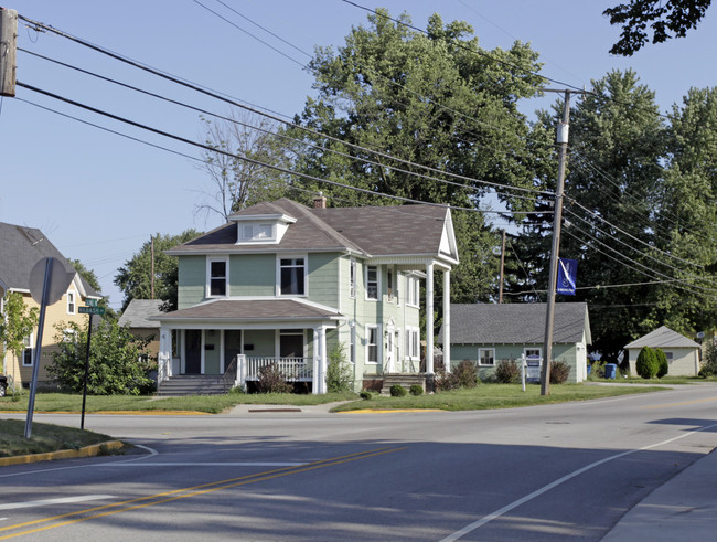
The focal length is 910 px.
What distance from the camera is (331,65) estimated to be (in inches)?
2542

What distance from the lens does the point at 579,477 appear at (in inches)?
526

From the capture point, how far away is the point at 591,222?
71.0 metres

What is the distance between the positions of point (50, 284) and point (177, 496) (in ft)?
20.8

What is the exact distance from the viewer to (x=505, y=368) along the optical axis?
2165 inches

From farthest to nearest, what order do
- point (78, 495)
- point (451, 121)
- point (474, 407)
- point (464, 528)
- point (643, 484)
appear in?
1. point (451, 121)
2. point (474, 407)
3. point (643, 484)
4. point (78, 495)
5. point (464, 528)

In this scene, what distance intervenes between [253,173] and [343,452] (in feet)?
134

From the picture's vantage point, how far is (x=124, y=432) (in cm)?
2191

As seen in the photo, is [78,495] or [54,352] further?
[54,352]

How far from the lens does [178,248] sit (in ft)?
133

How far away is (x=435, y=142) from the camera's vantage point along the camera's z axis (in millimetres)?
61719

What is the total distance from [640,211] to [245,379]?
40.3 meters

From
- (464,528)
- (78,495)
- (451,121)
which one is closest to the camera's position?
(464,528)

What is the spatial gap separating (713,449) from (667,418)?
8.00 m

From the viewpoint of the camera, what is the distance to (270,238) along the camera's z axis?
4006 centimetres

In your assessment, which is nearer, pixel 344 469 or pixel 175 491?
pixel 175 491

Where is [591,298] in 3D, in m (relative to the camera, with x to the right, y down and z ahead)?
(18.26, 2.16, 71.06)

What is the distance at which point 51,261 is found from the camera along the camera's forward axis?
15.8 metres

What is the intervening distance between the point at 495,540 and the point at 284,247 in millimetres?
31063

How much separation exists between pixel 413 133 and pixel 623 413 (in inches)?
1435

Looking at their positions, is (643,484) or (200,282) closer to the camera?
(643,484)

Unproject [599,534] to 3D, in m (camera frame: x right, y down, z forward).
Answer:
(2.46, 2.69, 9.27)

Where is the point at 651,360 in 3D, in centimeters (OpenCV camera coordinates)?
(2019, 616, 6259)
